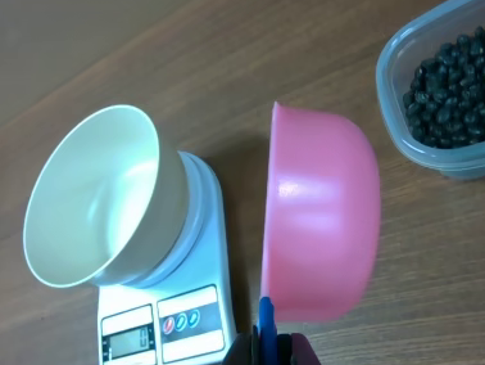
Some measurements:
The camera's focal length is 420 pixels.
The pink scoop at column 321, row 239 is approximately 1.1 in in width.
